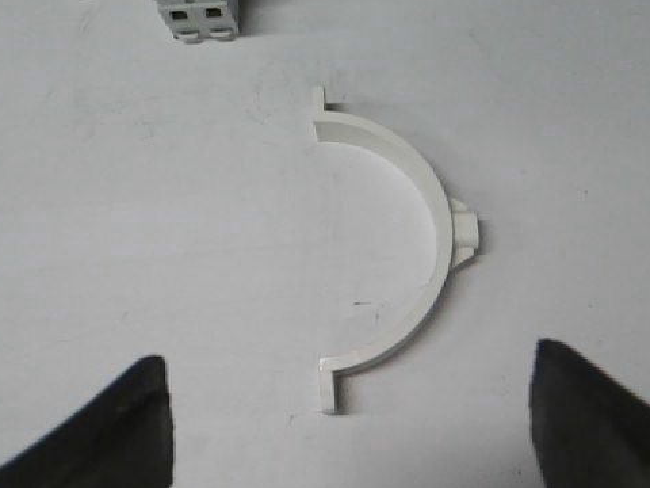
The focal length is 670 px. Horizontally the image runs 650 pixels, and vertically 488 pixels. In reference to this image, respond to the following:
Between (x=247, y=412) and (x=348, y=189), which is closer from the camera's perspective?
(x=247, y=412)

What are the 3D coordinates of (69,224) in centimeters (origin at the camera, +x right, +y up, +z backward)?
(-12.3, 1.0, -32.7)

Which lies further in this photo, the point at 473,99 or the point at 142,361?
the point at 473,99

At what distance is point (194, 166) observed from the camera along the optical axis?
33.1cm

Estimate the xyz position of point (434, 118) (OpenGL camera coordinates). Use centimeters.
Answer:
(5.4, 6.2, -32.6)

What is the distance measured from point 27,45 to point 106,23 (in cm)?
4.3

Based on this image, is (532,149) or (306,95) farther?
(306,95)

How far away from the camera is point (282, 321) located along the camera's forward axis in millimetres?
301

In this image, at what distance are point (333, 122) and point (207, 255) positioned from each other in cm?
8.6

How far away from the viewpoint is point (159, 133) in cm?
33.8

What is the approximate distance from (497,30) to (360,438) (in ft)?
0.697

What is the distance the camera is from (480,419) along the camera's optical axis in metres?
0.280

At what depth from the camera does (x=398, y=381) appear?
0.288 meters

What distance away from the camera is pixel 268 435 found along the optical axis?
28.6 cm

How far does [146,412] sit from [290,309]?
0.653ft

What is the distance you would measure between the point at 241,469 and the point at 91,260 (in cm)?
12.0

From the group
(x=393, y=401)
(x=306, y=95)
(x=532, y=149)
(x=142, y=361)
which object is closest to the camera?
(x=142, y=361)

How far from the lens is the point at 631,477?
83 mm

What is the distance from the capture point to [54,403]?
0.983 feet

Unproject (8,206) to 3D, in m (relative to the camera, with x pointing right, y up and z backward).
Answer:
(-0.154, 0.018, -0.333)

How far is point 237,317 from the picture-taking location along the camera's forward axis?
30.4 centimetres

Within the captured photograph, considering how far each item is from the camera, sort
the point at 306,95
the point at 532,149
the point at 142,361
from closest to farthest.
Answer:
the point at 142,361 → the point at 532,149 → the point at 306,95

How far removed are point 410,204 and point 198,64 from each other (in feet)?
0.445
